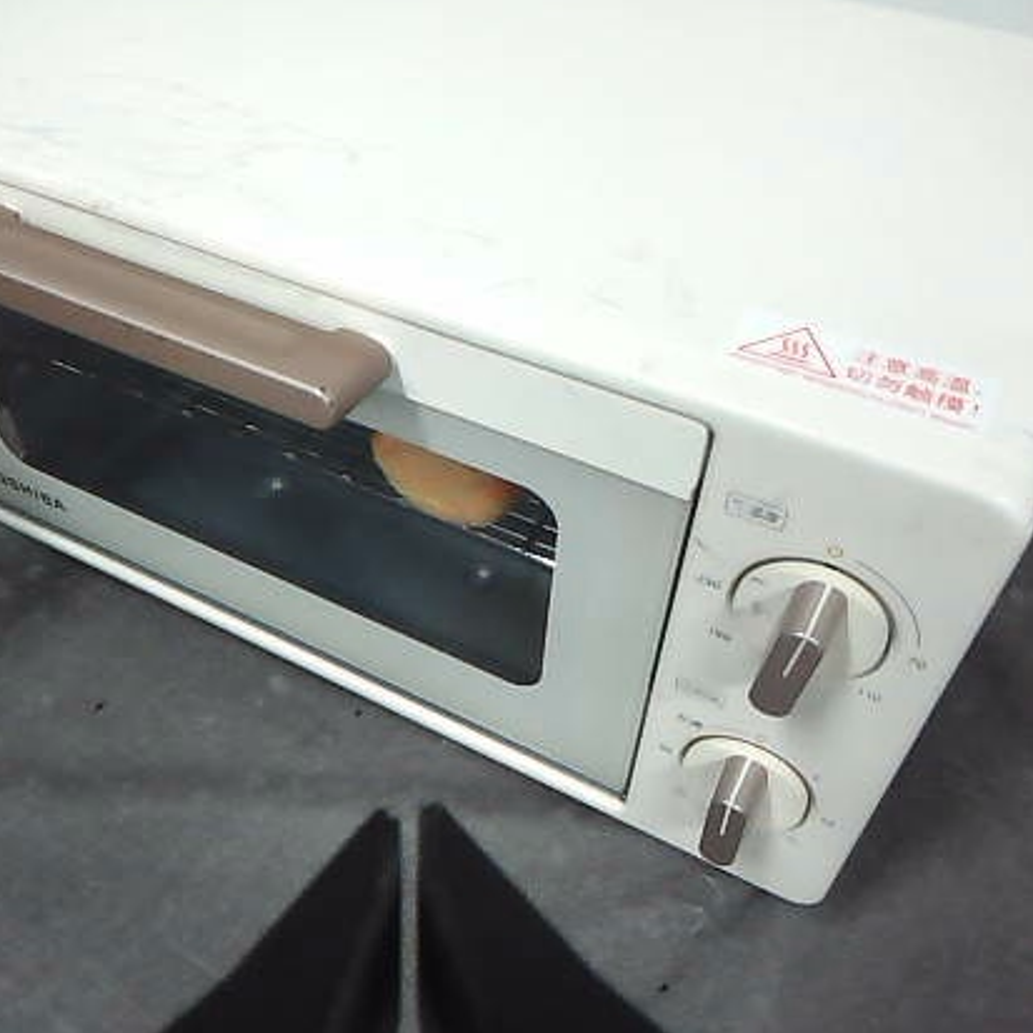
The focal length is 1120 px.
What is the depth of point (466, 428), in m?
0.279
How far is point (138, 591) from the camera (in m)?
0.473
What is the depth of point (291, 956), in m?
0.089
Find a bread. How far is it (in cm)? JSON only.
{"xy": [463, 496], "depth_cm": 33.2}
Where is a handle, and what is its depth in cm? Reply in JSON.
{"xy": [301, 371], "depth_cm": 26.1}
